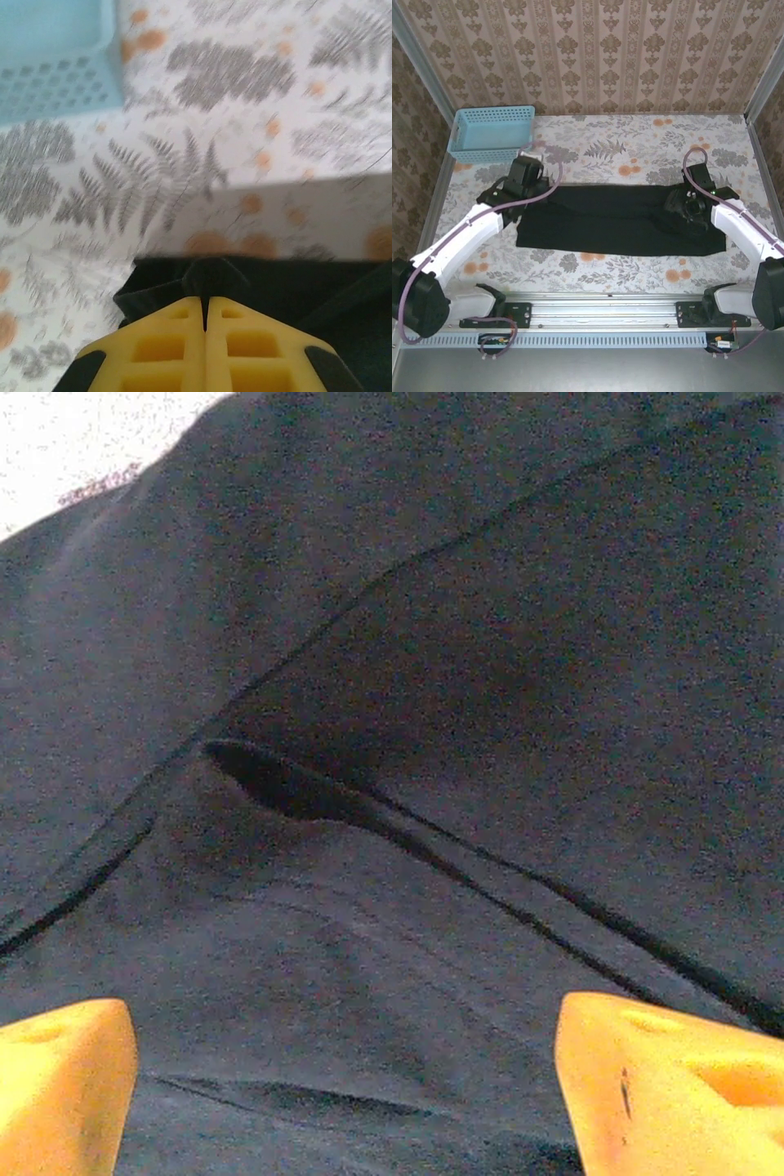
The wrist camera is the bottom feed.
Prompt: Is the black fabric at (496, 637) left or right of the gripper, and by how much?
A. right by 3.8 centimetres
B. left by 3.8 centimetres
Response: A

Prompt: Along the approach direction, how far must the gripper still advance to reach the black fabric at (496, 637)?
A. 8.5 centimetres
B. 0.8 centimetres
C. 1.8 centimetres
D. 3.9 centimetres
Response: A

